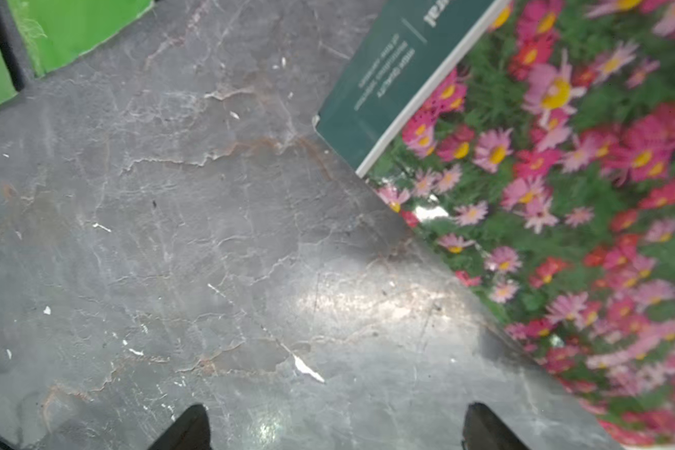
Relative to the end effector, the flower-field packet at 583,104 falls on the right.
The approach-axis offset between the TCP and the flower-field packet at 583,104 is 2 cm.
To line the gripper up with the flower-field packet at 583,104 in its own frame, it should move 6 cm right and 8 cm up.
